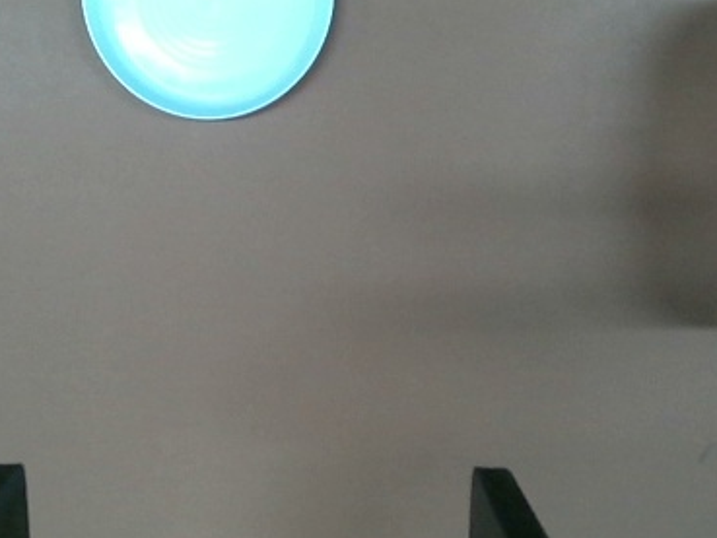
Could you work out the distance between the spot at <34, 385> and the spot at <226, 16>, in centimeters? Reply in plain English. A straight line from the spot at <34, 385> to the spot at <226, 16> would be 33.4 centimeters long.
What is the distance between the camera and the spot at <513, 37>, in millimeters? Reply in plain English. Looking through the camera, the spot at <513, 37> is about 575 millimeters away.
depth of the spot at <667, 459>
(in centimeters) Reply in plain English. Measured from the camera, the spot at <667, 459> is 65.7 centimeters away.
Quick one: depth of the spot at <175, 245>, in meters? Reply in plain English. Relative to the camera, the spot at <175, 245> sits at a depth of 0.586 meters.
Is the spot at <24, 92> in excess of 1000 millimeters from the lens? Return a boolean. False
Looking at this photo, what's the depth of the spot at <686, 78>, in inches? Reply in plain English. Relative to the camera, the spot at <686, 78> sits at a depth of 23.3 inches.
